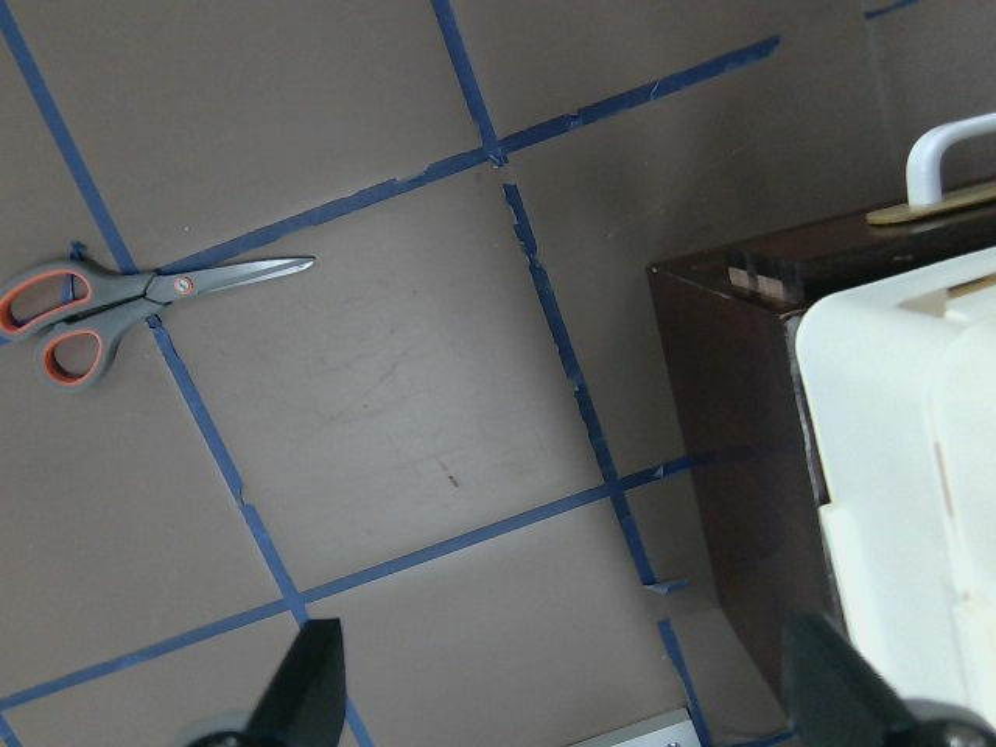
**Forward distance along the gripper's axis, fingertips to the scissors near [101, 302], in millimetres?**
296 mm or so.

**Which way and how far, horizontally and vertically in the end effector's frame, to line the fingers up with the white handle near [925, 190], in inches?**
The gripper should go 6.3 in to the right and 4.6 in up.

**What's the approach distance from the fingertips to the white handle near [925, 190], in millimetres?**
152 mm ahead.

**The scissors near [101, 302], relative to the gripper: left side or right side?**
Going by the photo, left.

